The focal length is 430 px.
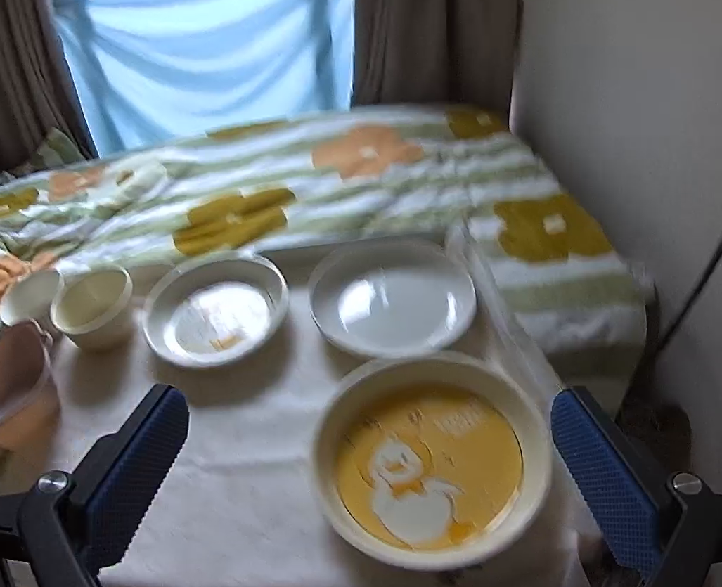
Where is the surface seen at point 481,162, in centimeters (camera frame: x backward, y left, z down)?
(-108.3, -32.2, -34.9)

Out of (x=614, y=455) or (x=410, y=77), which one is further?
(x=410, y=77)

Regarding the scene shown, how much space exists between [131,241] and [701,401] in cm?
132.2

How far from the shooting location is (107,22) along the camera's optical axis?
118.5cm

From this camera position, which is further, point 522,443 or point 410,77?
point 410,77

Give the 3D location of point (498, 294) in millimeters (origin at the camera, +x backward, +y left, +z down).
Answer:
(-426, -140, 2)

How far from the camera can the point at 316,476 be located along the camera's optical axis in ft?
1.025

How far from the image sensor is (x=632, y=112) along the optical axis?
792mm

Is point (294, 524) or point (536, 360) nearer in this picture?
point (294, 524)

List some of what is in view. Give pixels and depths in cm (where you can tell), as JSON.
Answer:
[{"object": "plain white plate", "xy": [394, 307], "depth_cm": 48.7}, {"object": "cream bowl", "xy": [93, 304], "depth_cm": 48.0}, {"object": "flowered green-striped quilt", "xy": [296, 188], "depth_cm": 103.5}, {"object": "white-clothed table", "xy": [254, 498], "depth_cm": 33.3}, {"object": "pink square bowl", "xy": [4, 385]}, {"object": "yellow duck plate", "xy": [429, 462], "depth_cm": 34.2}]

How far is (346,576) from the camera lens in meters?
0.281

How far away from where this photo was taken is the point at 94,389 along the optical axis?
1.365 ft

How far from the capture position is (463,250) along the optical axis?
1.600 ft

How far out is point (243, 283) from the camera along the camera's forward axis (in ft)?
1.730

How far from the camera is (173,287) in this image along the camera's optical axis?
0.500 m

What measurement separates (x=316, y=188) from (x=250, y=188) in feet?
0.562

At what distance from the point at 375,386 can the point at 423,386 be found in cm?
4.5

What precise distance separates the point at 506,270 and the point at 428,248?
0.317 m
